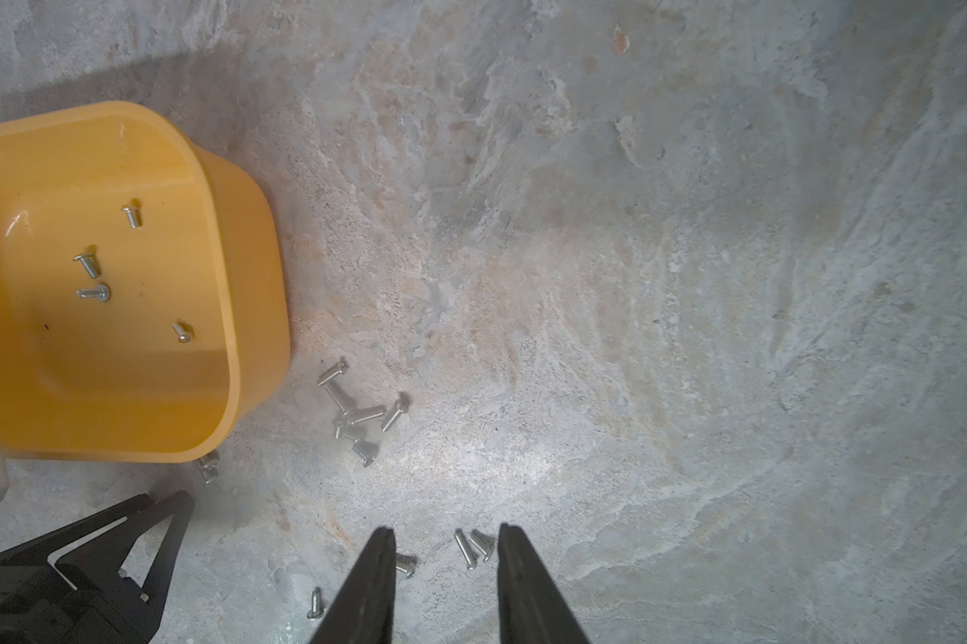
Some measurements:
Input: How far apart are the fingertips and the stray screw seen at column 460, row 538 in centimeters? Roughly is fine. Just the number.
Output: 17
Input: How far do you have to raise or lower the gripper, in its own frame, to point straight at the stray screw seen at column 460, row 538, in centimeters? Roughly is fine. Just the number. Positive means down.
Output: 14
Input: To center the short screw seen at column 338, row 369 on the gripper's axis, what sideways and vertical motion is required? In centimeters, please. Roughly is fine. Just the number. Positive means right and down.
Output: -7, 4
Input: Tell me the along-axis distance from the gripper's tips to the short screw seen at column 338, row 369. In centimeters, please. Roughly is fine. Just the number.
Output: 14
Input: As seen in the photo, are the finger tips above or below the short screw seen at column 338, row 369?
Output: below
